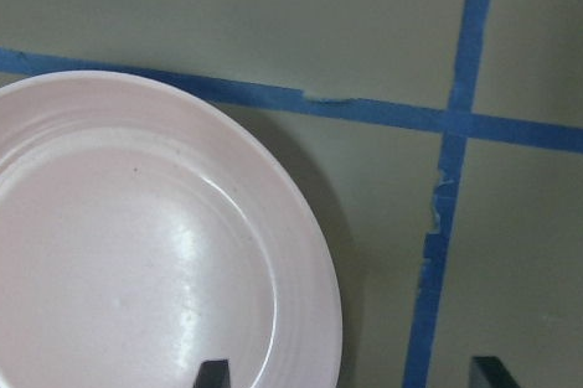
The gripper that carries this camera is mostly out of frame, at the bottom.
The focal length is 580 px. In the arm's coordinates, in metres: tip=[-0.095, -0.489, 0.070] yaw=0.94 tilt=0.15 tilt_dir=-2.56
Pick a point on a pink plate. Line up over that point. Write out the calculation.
Pink plate: at (106, 238)
Going straight down, the gripper lands at: (363, 301)
Error right in the picture ≈ -0.113 m
Error up in the picture ≈ 0.028 m
Picture right, in the arm's axes = (cos(yaw), sin(yaw)) = (cos(0.94), sin(0.94)) = (0.590, 0.808)
Picture up, in the arm's axes = (-sin(yaw), cos(yaw)) = (-0.808, 0.590)
Move = error right · picture right + error up · picture up = -0.113 · (0.590, 0.808) + 0.028 · (-0.808, 0.590) = (-0.089, -0.075) m
Target = tip + move = (-0.095, -0.489) + (-0.089, -0.075) = (-0.184, -0.564) m
Distance to move = √((-0.089)² + (-0.075)²) = 0.116 m
Lined up to begin with (within 0.02 m)? 0.116 ≥ 0.02, so no
